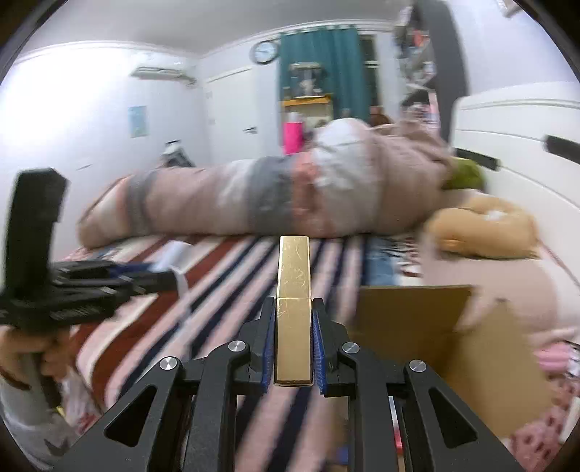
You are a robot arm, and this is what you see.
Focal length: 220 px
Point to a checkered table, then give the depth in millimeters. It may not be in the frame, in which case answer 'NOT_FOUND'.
NOT_FOUND
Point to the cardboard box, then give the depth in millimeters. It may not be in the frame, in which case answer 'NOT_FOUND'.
410,320, 202 millimetres
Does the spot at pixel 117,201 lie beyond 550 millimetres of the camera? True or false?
True
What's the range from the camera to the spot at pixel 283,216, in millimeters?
The spot at pixel 283,216 appears at a camera distance of 664 millimetres.
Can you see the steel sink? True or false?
False
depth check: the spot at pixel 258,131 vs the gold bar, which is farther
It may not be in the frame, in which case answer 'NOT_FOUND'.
Of the spot at pixel 258,131 and the gold bar, the camera is farther from the spot at pixel 258,131.
